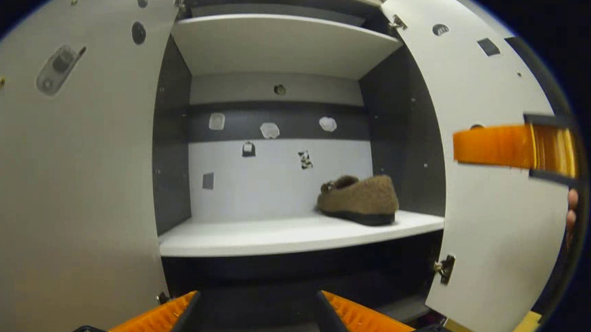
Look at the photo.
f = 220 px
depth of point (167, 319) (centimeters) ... 7.6
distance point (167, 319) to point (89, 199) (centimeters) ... 10.8
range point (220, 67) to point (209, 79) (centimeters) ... 5.2
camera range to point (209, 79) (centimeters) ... 52.6
